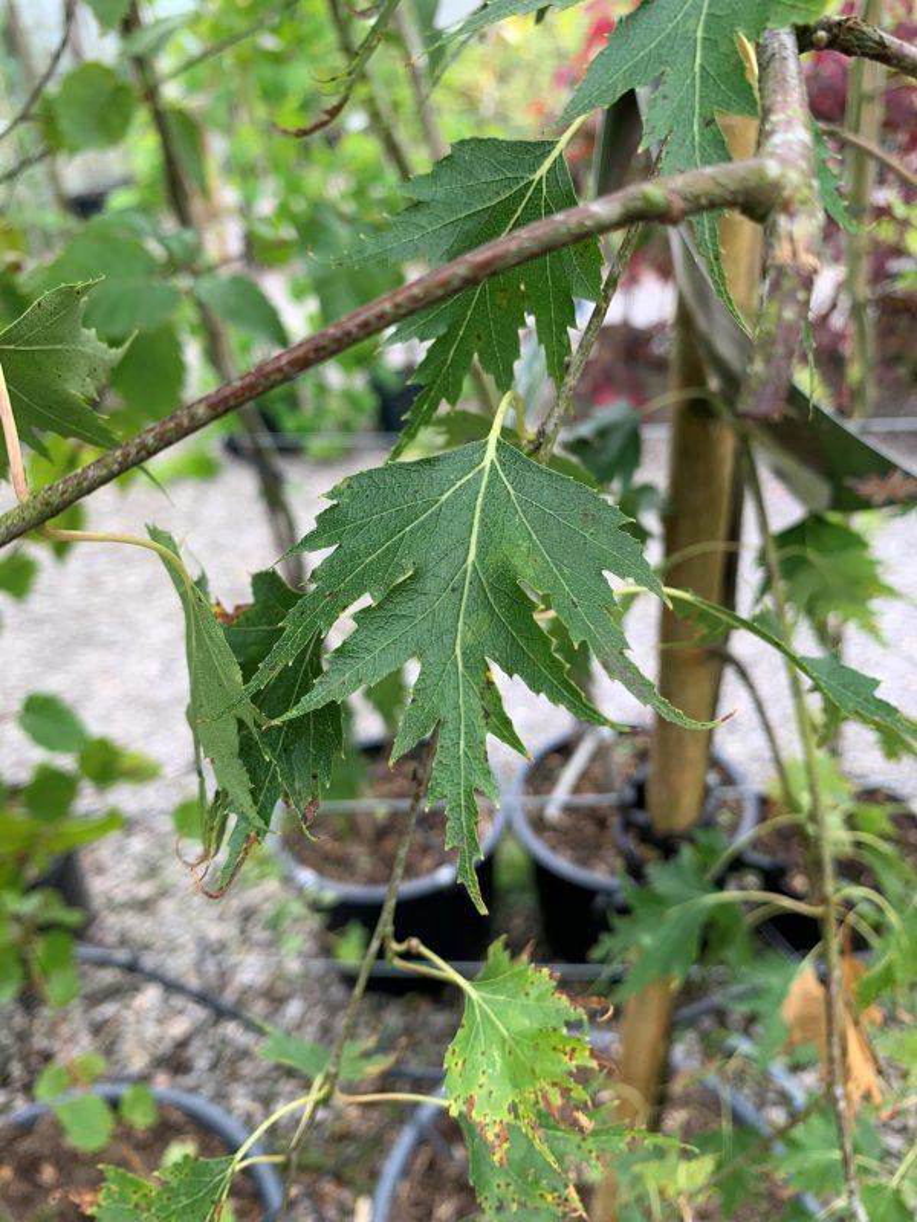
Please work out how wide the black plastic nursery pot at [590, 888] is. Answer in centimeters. Roughly 26.7 cm.
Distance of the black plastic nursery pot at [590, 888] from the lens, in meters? Maybe 1.717 m.
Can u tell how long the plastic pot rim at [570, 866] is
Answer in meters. 0.283 m or so.
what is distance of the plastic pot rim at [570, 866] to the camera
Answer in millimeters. Approximately 1751 mm.
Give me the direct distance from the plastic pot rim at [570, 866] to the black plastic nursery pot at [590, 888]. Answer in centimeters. Estimated: 4.4 cm.
